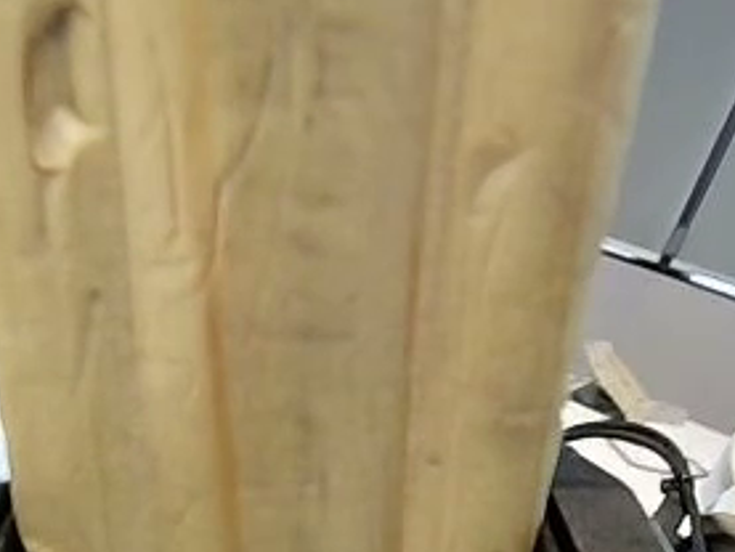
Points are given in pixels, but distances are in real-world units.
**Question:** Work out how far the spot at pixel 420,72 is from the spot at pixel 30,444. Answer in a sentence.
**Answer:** Taking depth into account, the spot at pixel 420,72 and the spot at pixel 30,444 are 3.8 centimetres apart.

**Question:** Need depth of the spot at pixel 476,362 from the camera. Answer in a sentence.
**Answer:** The estimated depth of the spot at pixel 476,362 from the camera is 5.7 centimetres.

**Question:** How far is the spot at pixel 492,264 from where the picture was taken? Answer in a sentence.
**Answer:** The photo places the spot at pixel 492,264 at a depth of 5.6 centimetres.

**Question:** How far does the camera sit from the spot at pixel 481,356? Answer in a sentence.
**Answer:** The distance from the camera to the spot at pixel 481,356 is 5.7 centimetres.

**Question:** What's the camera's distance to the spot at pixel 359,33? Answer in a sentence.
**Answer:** Along the camera's viewing axis, the spot at pixel 359,33 is 4.9 centimetres out.

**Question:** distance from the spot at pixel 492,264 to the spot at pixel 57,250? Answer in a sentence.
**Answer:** The vector from the spot at pixel 492,264 to the spot at pixel 57,250 has a length of 2.9 centimetres.

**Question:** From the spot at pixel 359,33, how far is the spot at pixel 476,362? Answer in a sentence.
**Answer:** The 3D distance between the spot at pixel 359,33 and the spot at pixel 476,362 comes to 2.3 centimetres.

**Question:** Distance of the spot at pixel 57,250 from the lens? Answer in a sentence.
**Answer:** The camera is separated from the spot at pixel 57,250 by 5.2 centimetres.

